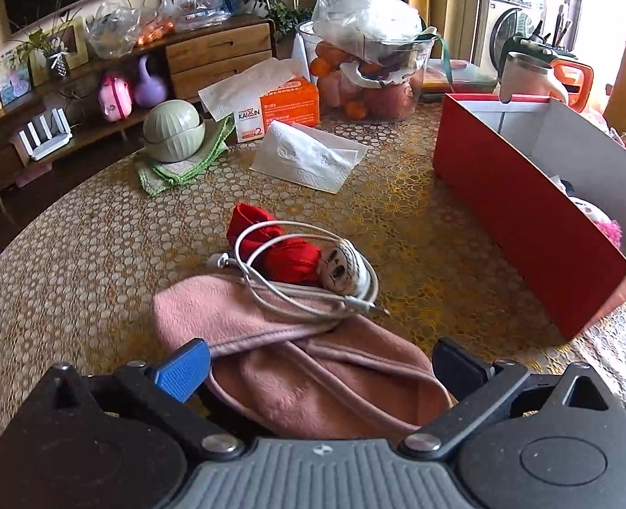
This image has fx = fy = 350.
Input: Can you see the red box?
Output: Yes.
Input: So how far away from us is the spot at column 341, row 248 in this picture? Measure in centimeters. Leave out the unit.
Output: 26.7
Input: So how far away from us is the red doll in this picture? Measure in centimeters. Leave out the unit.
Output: 27.5
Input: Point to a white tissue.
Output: column 311, row 158
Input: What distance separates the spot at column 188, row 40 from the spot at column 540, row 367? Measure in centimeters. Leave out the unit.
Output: 162.3
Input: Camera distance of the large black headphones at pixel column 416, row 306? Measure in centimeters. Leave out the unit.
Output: Not in the image.
